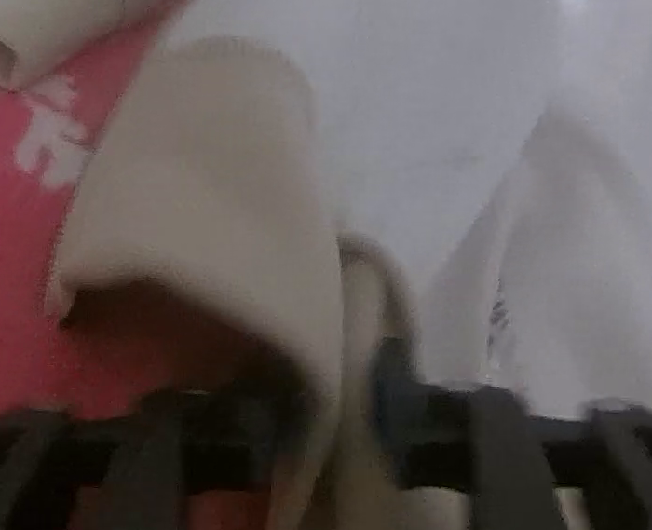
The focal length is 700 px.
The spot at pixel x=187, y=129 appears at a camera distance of 15 centimetres.
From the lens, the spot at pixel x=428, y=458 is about 10 centimetres away.
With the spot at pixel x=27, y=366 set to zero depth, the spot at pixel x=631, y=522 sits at -8 centimetres.
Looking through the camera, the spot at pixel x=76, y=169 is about 20 centimetres away.
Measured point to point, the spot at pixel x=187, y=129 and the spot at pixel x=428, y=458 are 9 centimetres apart.
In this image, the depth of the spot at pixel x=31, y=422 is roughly 9 centimetres.
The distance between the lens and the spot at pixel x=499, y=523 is 7 centimetres.
